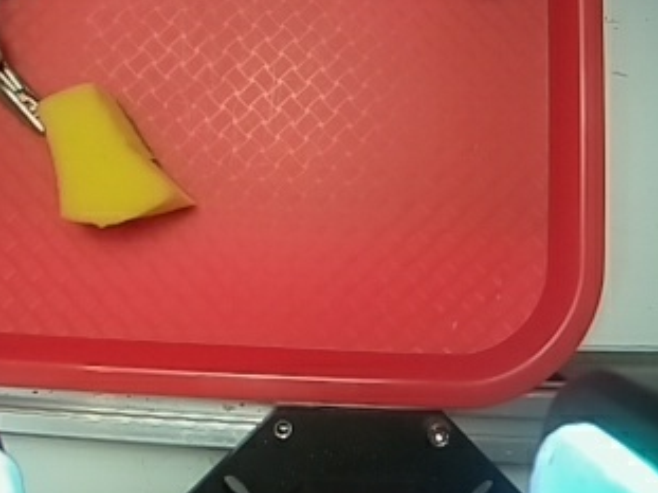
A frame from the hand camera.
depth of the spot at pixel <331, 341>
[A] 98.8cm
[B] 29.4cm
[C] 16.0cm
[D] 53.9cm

B

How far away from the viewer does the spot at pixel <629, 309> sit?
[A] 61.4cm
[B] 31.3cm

B

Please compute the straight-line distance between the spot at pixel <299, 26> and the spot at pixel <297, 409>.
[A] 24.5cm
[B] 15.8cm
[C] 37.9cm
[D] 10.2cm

B

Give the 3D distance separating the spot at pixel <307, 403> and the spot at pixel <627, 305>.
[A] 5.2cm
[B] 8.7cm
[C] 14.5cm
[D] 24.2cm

C

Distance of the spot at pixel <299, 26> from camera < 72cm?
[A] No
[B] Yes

B

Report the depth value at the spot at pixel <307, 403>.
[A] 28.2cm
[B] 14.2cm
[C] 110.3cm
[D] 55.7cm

A

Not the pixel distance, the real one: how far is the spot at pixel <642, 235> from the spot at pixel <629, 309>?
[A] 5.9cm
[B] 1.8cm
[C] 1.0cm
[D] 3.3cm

D

